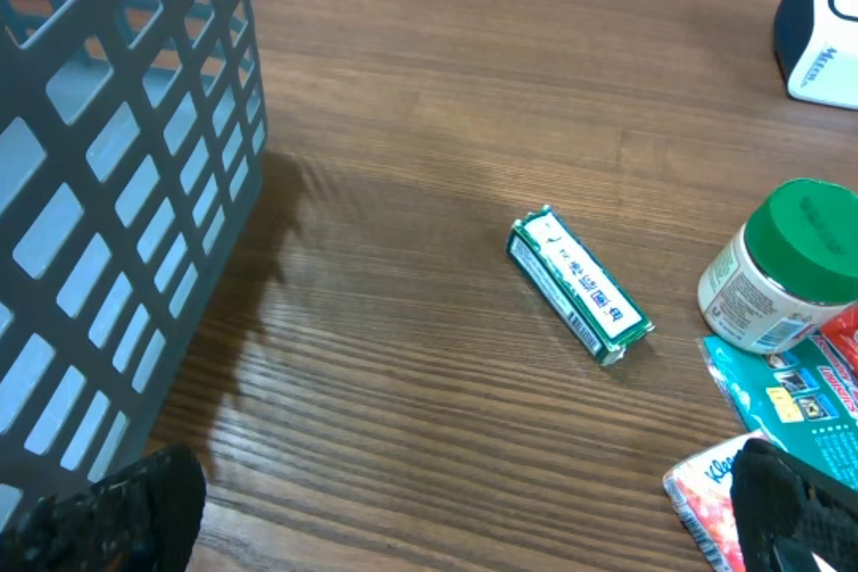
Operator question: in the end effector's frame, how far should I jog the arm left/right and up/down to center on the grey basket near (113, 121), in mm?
left by 114 mm; up by 48 mm
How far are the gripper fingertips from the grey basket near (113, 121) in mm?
159 mm
